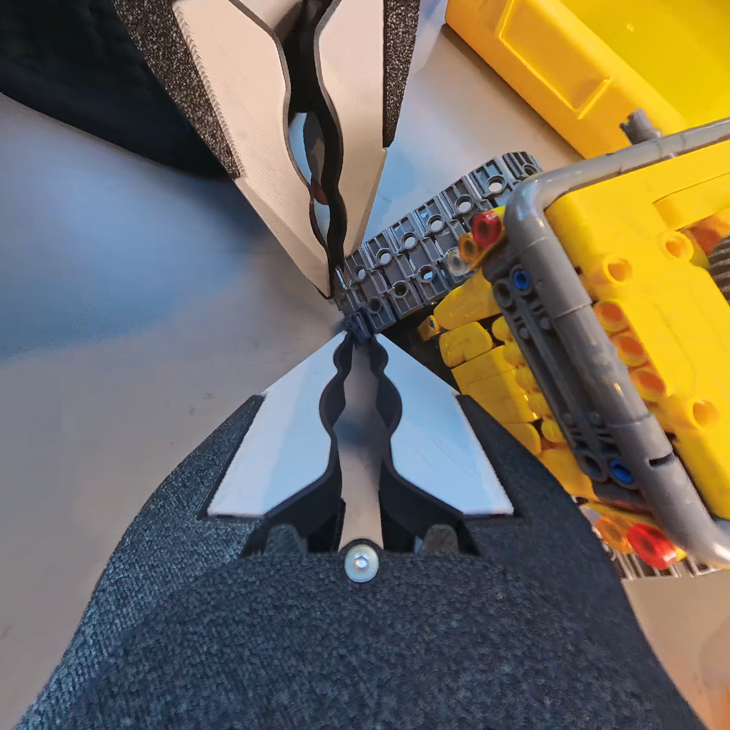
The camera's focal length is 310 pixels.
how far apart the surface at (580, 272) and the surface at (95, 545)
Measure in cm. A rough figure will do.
~21 centimeters.
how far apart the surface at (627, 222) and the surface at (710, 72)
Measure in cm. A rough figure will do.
~37 centimeters.
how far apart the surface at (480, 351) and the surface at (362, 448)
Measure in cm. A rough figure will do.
~9 centimeters.
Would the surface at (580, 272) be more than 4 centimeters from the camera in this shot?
Yes.
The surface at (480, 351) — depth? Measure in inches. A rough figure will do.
~4 inches.
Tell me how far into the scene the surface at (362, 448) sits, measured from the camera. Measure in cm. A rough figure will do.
~16 centimeters.
